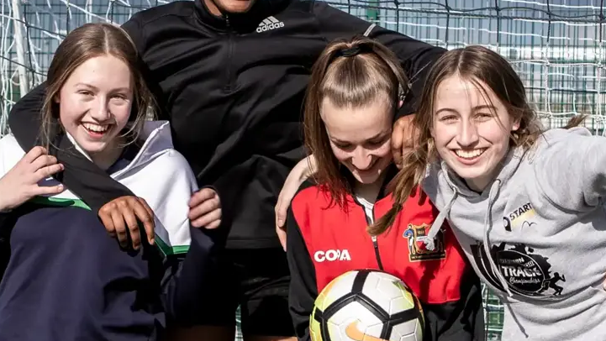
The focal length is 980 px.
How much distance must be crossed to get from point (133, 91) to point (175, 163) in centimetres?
21

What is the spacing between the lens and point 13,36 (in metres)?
5.41

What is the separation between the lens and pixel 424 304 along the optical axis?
238 cm

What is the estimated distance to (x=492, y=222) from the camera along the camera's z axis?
7.49 feet

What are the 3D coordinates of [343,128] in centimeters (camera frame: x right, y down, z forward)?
(10, -10, 231)

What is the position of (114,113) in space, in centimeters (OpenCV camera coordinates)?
(-46, -14, 241)

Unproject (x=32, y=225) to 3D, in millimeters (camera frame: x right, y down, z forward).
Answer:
(-636, 129, 2364)

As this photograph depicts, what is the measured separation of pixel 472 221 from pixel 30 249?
1.04 m

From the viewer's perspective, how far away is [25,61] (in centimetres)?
480

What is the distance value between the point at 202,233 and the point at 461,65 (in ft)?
2.45

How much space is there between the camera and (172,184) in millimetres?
2510

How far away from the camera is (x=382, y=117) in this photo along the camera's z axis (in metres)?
2.31

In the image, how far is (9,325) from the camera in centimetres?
232

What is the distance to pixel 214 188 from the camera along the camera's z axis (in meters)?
2.67

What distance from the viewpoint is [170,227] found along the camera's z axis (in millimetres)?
2499

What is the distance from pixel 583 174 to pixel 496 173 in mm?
295

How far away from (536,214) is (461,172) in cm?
20

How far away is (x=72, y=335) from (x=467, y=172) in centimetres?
97
